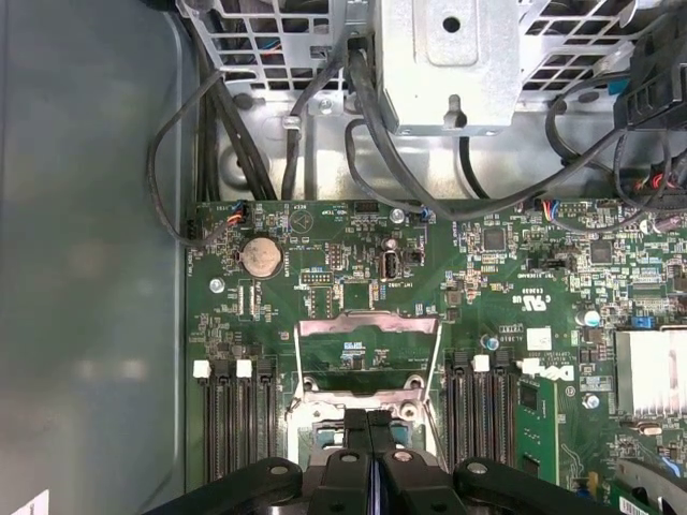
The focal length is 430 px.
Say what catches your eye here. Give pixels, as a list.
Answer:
- cpu cover (367, 323)

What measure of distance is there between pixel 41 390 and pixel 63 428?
1.7cm

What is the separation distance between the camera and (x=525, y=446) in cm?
20.5

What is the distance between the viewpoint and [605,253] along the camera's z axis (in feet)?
0.74

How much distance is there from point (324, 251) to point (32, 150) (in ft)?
0.45

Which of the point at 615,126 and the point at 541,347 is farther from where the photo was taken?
the point at 541,347

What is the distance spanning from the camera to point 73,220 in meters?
0.13

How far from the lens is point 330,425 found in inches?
8.36

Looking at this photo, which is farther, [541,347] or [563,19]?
[541,347]

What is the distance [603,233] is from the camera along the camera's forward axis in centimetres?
22.8

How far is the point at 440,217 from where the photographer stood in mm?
208

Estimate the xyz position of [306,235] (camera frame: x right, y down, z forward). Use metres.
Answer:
(-0.018, -0.014, 0.224)

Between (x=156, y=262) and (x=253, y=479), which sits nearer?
(x=253, y=479)

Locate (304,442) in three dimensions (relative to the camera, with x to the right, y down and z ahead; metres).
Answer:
(-0.019, 0.091, 0.215)

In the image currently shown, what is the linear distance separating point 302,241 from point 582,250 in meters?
0.15

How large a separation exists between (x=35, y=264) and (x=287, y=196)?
0.14 m

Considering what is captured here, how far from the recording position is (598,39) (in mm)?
188

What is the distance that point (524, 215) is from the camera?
0.23 metres
